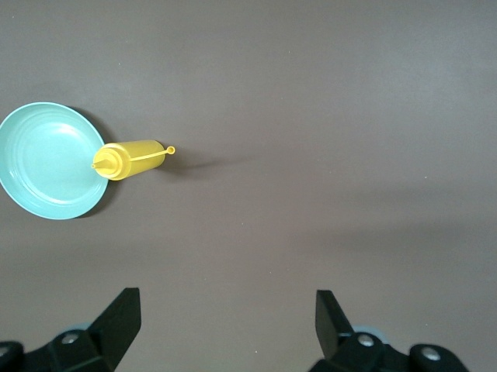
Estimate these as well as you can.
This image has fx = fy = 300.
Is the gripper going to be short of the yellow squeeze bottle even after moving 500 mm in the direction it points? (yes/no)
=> no
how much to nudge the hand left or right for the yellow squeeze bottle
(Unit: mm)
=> left 151 mm
